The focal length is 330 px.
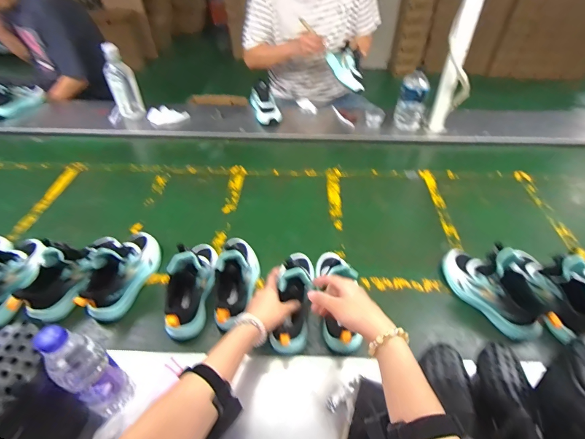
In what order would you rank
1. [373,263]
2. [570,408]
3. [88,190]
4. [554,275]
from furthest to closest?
[88,190] → [373,263] → [554,275] → [570,408]

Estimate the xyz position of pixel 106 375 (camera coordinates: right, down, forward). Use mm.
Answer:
(-261, 218, 473)

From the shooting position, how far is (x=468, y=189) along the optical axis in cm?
99.3

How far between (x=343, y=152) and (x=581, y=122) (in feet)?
3.482

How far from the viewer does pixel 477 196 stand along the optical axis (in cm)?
95.5

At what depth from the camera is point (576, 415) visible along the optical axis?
45.5 centimetres

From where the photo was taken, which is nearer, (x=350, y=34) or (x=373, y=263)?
(x=373, y=263)

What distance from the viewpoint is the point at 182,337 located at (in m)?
0.628

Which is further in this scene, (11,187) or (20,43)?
(20,43)

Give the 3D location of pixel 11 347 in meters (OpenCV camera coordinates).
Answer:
(-0.385, 0.174, 0.462)

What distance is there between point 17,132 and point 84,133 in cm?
20.8

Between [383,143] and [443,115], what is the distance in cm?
22.3

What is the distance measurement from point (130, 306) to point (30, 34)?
1.291 meters

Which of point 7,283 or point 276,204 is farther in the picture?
point 276,204

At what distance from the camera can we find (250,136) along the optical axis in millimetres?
1168

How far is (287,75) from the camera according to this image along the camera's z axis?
56.16 inches

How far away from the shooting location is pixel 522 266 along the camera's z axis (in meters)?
0.715

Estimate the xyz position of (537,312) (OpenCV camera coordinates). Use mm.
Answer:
(467, 176, 622)

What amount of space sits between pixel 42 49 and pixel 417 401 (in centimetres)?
171.9

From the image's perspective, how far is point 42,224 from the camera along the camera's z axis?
87.2cm

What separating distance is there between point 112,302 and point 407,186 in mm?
823

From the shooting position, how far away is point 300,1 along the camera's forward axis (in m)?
1.252

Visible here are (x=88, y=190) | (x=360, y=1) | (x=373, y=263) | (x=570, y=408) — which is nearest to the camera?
(x=570, y=408)
